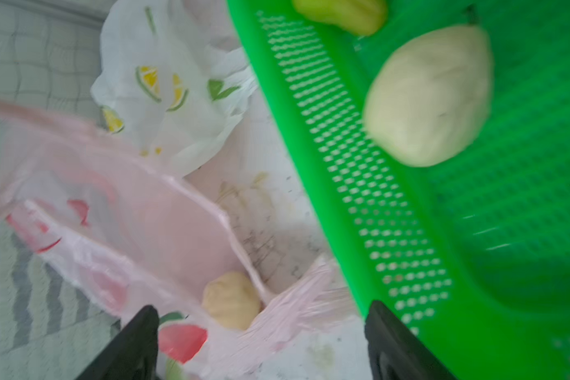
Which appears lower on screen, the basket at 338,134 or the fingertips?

the fingertips

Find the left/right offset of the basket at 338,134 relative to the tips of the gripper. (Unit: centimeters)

right 5.8 centimeters

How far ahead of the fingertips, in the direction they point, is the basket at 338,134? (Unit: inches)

5.2 inches

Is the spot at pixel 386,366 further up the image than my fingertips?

no

